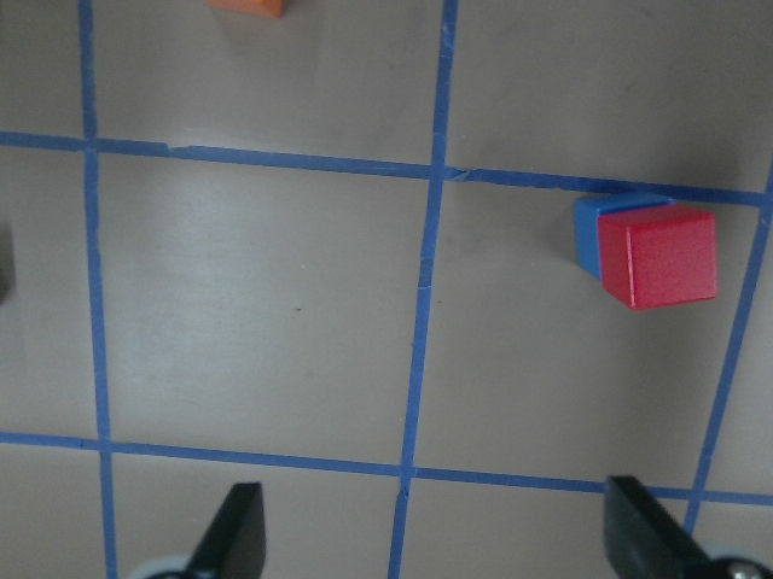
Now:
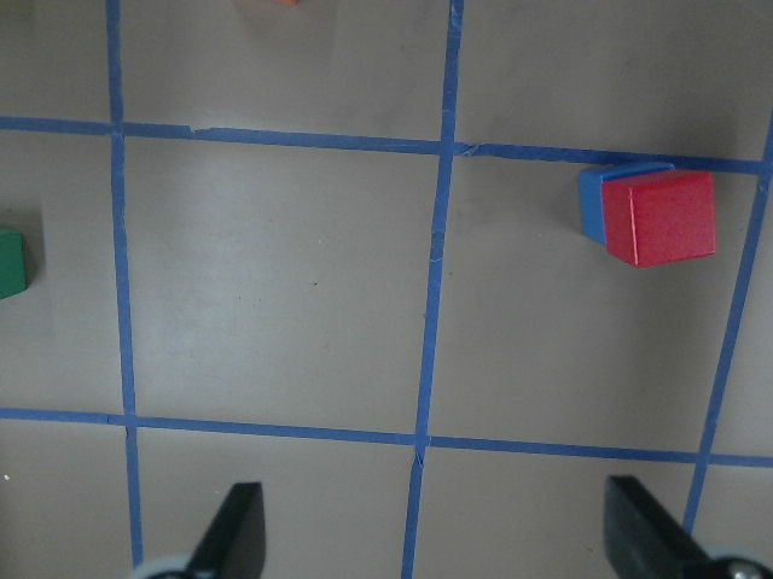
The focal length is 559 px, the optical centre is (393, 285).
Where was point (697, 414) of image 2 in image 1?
[691, 450]
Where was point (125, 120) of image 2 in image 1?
[98, 135]
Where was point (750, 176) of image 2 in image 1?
[752, 208]
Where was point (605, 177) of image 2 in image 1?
[602, 211]
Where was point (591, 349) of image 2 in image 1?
[583, 382]
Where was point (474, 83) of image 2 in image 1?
[466, 106]
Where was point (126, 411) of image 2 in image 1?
[100, 436]
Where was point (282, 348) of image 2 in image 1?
[262, 374]
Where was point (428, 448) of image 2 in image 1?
[413, 479]
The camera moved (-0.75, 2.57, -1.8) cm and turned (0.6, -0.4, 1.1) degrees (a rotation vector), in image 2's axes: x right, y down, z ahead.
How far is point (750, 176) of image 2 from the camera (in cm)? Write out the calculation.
Same point in image 1: (752, 208)
Lens distortion: small
With the camera's turn undone = (752, 208) rotated by (-0.6, 0.4, -1.1) degrees = (756, 207)
Shift in y = 207 − 176 = 31 px
Pixels from centre = 207 − 285 = -78 px
Depth = (focal length × move down − pixels from centre × move ahead) / shift = (559 × 2.57 − (-78) × (-1.8)) / 31 = (1436.63 − 140.4) / 31 = 1296.23 / 31 = 41.8 cm
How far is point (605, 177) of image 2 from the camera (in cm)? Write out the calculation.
Same point in image 1: (602, 211)
Lens distortion: small
With the camera's turn undone = (602, 211) rotated by (-0.6, 0.4, -1.1) degrees = (605, 213)
Shift in y = 213 − 177 = 36 px
Pixels from centre = 213 − 285 = -72 px
Depth = (focal length × move down − pixels from centre × move ahead) / shift = (559 × 2.57 − (-72) × (-1.8)) / 36 = (1436.63 − 129.6) / 36 = 1307.03 / 36 = 36.3 cm
